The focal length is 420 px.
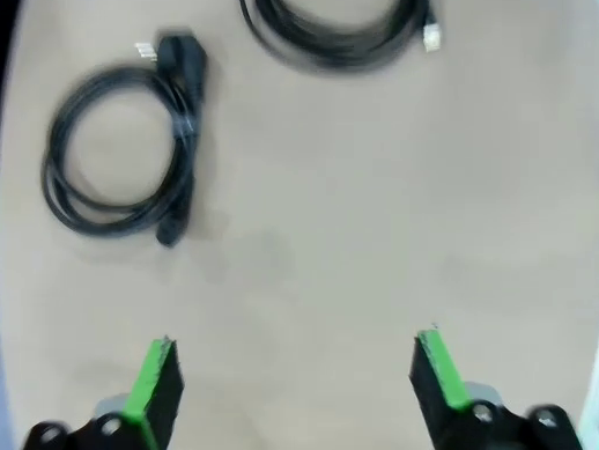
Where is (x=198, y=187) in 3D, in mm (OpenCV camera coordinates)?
(-82, -30, 333)

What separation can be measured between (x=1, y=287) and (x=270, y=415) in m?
0.299

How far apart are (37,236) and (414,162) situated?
34.6 cm

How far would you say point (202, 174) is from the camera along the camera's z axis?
332 millimetres

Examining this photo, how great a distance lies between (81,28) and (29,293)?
263mm

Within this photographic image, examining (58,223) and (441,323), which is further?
(58,223)

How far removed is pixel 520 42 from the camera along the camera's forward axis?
1.010 ft

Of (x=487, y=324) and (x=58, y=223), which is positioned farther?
(x=58, y=223)

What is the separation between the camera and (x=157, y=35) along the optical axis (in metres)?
0.331

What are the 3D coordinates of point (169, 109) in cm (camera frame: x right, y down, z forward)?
(-10.3, -9.3, 31.6)

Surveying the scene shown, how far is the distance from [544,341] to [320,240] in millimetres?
216

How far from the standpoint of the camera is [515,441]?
8.8 cm

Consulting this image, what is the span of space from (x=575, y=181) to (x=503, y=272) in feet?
0.347

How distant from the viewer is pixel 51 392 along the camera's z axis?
13.77 inches

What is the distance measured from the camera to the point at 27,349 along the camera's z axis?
1.153 ft

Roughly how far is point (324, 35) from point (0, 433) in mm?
2011

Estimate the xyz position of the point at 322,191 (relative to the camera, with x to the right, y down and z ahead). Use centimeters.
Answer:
(1.8, -2.6, 32.5)

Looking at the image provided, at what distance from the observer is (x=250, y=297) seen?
331mm

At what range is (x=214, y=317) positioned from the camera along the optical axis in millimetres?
334

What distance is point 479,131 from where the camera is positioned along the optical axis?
314 millimetres

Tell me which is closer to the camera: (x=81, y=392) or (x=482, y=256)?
(x=482, y=256)
